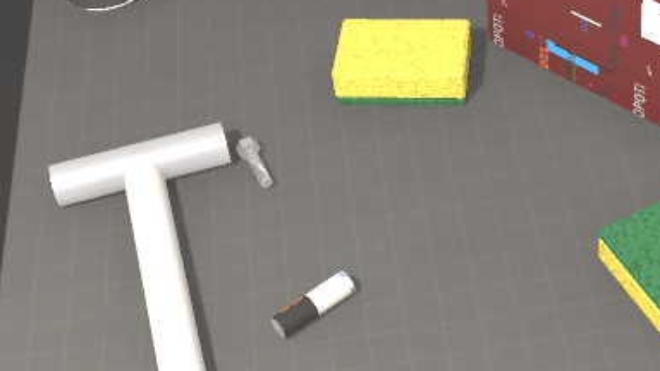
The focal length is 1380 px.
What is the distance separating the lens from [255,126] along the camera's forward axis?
36.26 inches

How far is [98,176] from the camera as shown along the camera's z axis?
87.6cm

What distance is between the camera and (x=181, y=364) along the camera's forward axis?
76.5cm

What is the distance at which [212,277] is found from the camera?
83.7 cm
